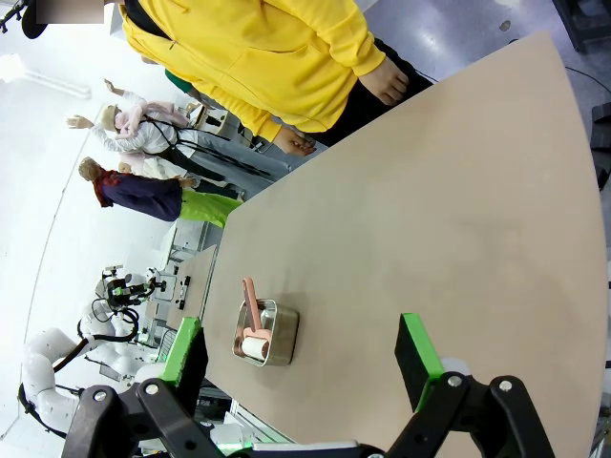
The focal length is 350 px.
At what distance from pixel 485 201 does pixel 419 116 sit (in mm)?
217

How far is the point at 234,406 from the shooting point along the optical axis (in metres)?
1.063

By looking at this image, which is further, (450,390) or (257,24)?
(257,24)

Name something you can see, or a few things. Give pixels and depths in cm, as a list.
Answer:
- tin (265, 334): 63.8 cm
- bare tabletop (430, 219): 44.2 cm

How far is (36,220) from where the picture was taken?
9.275 feet

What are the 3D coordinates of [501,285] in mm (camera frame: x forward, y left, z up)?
(322, -205, -53)

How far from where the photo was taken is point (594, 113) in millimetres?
881

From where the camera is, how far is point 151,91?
343.7 centimetres

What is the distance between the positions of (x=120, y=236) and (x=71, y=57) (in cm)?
214.6

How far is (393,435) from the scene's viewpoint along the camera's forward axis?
36.7cm

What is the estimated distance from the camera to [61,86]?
2.966 meters

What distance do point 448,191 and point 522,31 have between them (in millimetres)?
1548

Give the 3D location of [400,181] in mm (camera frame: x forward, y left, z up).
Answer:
(519, -145, 83)

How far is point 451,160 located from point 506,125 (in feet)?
0.311

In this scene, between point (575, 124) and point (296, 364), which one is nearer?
point (575, 124)

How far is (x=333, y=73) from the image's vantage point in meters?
0.721

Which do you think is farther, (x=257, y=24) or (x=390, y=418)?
(x=257, y=24)

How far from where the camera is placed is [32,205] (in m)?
2.810
